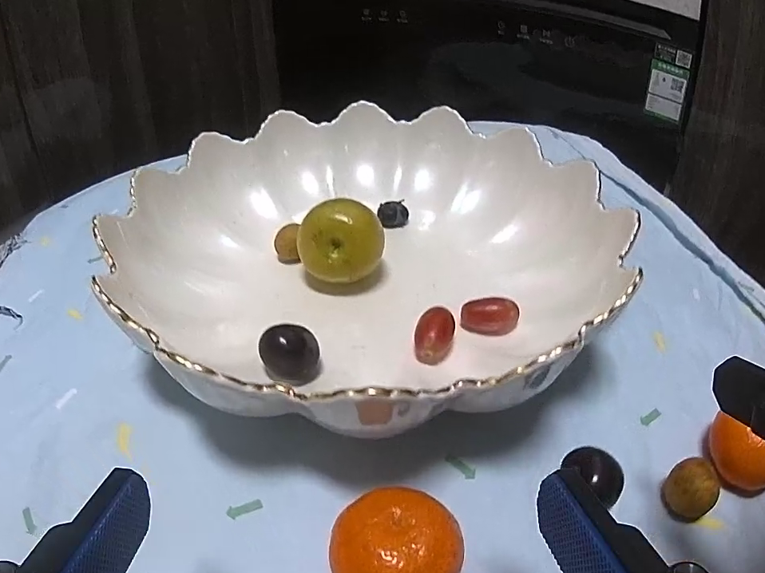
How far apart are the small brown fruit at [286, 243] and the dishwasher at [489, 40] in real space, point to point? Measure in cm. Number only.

40.9

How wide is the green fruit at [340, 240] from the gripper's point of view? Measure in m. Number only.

0.047

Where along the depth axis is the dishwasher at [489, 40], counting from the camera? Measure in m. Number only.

0.481

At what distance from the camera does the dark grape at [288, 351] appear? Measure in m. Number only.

0.213

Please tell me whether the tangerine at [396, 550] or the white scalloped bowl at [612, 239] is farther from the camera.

white scalloped bowl

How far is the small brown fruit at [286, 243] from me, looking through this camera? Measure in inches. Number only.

11.4

